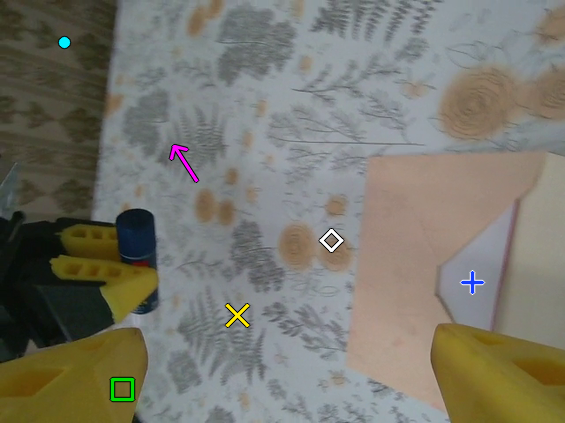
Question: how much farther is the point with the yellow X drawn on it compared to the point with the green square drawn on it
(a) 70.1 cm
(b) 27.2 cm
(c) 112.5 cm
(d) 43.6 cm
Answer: (b) 27.2 cm

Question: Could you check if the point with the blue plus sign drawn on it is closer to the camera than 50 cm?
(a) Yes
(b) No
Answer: (a) Yes

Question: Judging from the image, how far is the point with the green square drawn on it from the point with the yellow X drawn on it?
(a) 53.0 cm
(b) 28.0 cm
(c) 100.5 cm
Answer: (b) 28.0 cm

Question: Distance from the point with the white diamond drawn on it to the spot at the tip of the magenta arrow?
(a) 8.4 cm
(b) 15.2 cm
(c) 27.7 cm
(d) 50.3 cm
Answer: (c) 27.7 cm

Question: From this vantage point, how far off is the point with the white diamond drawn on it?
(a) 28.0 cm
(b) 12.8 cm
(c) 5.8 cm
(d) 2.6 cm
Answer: (a) 28.0 cm

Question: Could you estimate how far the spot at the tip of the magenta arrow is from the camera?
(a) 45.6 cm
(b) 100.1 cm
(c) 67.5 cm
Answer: (a) 45.6 cm

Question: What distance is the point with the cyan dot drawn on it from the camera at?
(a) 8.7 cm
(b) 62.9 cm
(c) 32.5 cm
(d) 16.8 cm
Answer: (b) 62.9 cm

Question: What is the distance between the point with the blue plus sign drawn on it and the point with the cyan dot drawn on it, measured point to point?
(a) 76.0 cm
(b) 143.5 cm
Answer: (a) 76.0 cm

